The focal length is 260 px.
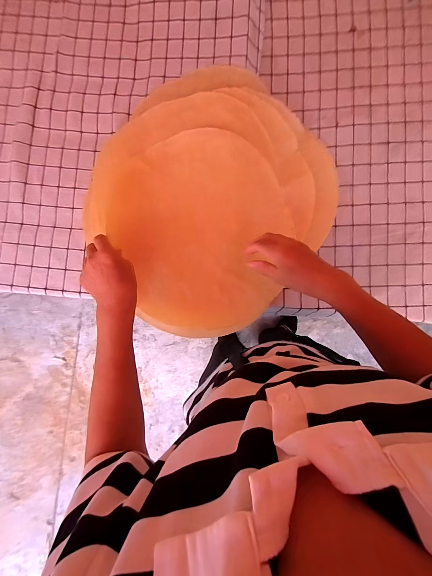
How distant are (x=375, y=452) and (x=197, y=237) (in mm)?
399

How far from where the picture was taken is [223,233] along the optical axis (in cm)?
47.6

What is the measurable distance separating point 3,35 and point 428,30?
88.9 cm

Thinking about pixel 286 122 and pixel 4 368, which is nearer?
pixel 286 122

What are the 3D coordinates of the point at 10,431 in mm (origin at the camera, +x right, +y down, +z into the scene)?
(-993, 692, 1265)

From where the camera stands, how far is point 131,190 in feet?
1.571

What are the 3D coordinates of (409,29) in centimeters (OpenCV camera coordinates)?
(39.9, -53.3, 54.0)

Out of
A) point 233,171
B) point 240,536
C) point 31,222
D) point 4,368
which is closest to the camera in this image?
point 240,536

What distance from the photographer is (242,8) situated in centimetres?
52.2

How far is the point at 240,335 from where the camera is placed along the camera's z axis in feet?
4.139

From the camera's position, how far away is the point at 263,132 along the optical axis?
499mm

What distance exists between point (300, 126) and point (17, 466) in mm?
1817

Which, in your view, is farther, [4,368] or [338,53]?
[4,368]

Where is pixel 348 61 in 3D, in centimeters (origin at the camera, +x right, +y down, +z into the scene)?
(27.8, -47.3, 54.8)

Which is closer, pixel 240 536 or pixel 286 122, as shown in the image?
pixel 240 536

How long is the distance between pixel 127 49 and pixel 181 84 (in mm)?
149

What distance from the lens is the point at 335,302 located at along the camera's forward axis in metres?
0.346

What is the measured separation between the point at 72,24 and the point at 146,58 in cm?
18.1

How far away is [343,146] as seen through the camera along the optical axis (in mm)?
536

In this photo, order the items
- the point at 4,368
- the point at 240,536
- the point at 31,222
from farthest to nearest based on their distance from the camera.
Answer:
the point at 4,368, the point at 31,222, the point at 240,536

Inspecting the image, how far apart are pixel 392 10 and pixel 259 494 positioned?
0.869 meters

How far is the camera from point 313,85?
0.553m

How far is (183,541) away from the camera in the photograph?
0.501 ft
